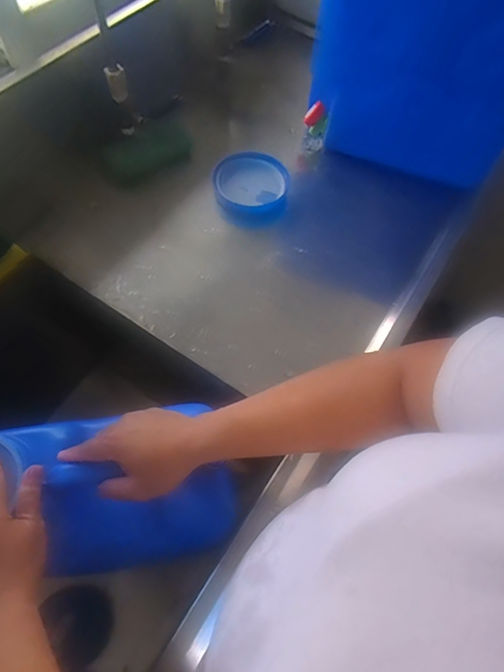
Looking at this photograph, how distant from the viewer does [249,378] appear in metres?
0.533

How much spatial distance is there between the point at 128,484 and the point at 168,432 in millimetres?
63

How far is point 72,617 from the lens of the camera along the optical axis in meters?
0.692

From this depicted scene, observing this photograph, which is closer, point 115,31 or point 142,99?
point 115,31

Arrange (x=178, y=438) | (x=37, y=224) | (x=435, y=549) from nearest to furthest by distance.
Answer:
(x=435, y=549), (x=178, y=438), (x=37, y=224)

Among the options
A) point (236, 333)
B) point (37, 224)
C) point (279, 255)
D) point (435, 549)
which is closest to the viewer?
point (435, 549)

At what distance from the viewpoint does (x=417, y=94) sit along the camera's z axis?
719mm

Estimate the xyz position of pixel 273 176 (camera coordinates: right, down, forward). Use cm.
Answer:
(3.6, -26.5, 68.7)

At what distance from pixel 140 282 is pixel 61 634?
595 mm

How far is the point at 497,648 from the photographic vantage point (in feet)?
0.467

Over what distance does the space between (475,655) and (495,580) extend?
0.026 m

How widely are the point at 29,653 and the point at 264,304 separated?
1.433 ft

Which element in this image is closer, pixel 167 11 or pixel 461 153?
pixel 167 11

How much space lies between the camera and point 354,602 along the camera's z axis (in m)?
0.180

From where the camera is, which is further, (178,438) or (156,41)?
(156,41)

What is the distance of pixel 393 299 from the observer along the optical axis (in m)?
0.597

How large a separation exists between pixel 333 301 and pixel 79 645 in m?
0.695

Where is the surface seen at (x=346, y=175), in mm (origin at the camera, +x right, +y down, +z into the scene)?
(162, -276, 708)

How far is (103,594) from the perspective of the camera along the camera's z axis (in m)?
0.718

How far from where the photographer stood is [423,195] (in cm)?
70.3

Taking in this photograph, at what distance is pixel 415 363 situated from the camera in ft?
1.145

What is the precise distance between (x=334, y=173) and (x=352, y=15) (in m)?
0.219

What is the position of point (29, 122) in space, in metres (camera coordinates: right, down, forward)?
(-0.399, -0.383, 0.738)
